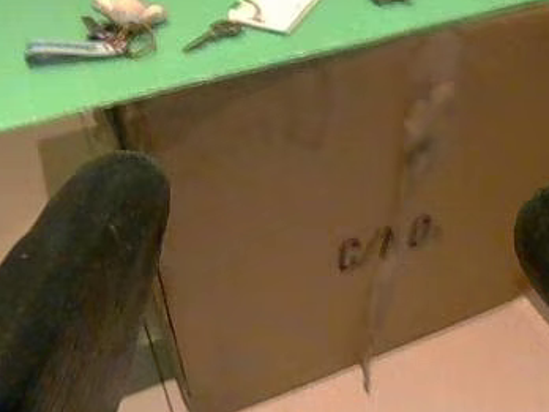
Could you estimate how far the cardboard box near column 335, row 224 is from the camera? 65.4 cm
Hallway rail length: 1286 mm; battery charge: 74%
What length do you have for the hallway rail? 1286 mm
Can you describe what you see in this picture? Between two dark gripper fingers there is a brown cardboard surface with dark printed lettering, below a green surface holding keys and a few small items.
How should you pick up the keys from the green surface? Grip them gently by the ring or a solid attached piece, and lift slowly so the loose parts don't snag or slip.
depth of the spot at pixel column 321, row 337 80.1 cm
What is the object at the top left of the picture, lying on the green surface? It is a bunch of keys on a ring with some other small items attached.
